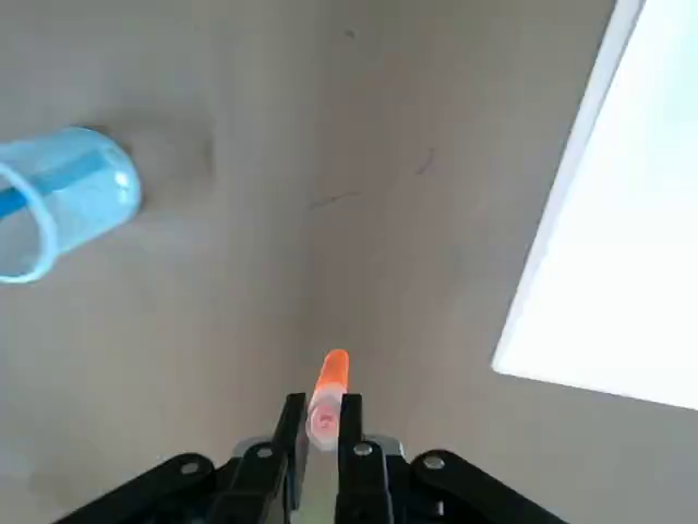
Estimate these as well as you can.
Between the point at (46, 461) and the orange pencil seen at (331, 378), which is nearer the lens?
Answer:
The orange pencil seen at (331, 378)
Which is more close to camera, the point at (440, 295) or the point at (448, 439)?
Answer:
The point at (440, 295)
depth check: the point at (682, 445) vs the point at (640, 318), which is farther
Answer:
The point at (682, 445)
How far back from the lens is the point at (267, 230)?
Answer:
13.5 inches
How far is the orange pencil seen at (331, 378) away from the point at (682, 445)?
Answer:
15.2 inches
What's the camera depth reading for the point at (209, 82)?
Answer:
11.7 inches
